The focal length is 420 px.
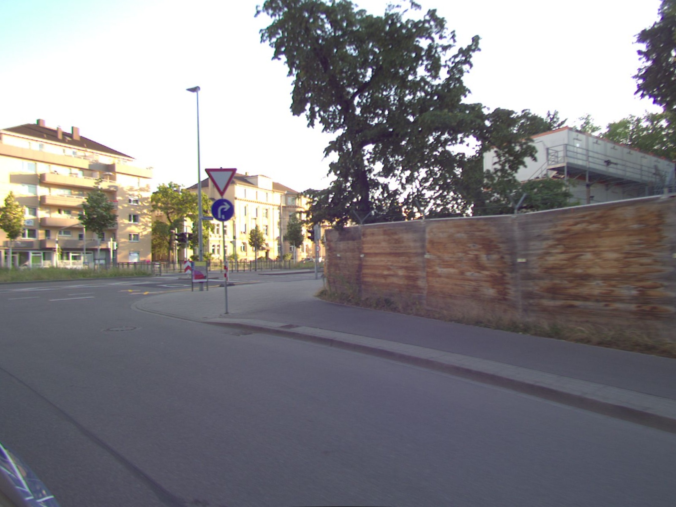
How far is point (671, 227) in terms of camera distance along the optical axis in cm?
582

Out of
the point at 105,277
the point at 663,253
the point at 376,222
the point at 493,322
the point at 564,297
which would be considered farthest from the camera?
the point at 105,277

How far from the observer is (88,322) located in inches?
398

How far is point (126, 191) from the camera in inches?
2518

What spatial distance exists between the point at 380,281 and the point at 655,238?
20.5 feet

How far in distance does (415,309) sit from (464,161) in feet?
15.8

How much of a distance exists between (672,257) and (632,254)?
1.59ft

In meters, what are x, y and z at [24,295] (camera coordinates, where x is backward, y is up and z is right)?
(-17.04, -1.64, -12.49)

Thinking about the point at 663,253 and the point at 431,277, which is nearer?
the point at 663,253

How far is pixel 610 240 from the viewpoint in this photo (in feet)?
21.2

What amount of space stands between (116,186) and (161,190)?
6512mm

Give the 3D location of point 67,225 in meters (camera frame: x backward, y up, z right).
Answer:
(-56.50, 3.63, -35.81)

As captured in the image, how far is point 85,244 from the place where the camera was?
192ft

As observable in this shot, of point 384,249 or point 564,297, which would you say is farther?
point 384,249

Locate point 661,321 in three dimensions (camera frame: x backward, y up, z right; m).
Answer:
(-5.96, -0.95, 4.64)

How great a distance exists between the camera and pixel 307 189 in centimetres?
1312

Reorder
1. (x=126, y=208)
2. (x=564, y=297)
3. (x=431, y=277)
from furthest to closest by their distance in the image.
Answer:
(x=126, y=208) → (x=431, y=277) → (x=564, y=297)

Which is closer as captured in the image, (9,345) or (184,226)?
(9,345)

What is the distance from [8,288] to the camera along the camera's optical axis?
67.0 feet

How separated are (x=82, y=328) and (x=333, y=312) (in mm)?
5586

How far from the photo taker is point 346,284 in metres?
11.8

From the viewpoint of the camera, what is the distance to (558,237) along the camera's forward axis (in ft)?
23.5

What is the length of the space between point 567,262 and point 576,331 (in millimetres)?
1117
